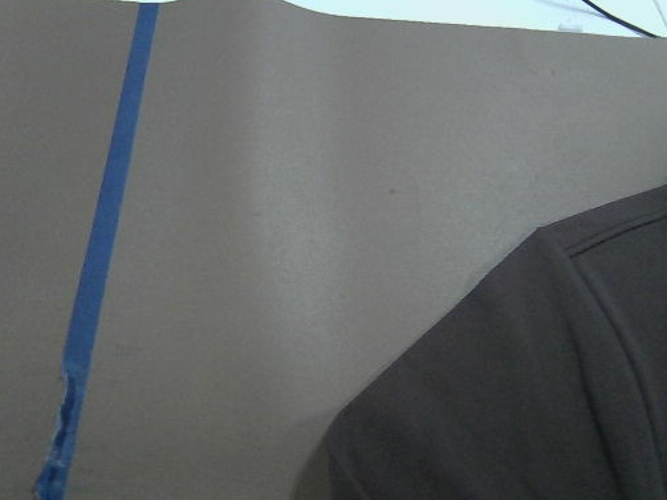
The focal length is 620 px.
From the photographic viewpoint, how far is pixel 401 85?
0.312 metres

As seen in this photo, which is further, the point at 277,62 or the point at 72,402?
the point at 277,62

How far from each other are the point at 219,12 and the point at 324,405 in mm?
214

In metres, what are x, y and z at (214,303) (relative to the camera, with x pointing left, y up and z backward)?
(0.046, -0.021, -0.240)

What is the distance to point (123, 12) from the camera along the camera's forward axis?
31.7cm

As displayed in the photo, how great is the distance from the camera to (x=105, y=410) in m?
0.216

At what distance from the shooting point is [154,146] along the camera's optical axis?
0.904 feet

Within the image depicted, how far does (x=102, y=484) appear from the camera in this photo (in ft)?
0.669

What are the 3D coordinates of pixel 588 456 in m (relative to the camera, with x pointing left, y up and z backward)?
(-0.092, -0.075, -0.225)

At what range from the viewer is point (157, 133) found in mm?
280

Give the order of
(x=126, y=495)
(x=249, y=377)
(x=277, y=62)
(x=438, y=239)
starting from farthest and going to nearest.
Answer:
(x=277, y=62), (x=438, y=239), (x=249, y=377), (x=126, y=495)

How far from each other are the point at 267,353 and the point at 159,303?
0.046 m

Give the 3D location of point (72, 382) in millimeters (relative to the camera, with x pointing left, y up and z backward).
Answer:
(92, -47, -219)

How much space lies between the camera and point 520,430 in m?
0.227

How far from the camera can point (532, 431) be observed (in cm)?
22.8

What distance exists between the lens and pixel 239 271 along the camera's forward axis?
24.9 cm

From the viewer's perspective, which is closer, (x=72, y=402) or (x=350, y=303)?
(x=72, y=402)

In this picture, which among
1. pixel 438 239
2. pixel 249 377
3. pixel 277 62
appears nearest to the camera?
pixel 249 377

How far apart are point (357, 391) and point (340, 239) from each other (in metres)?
0.066

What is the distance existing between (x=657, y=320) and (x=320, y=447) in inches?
5.90

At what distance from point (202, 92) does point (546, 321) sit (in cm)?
18.8

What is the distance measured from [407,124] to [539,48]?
10.0 cm

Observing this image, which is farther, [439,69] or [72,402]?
[439,69]
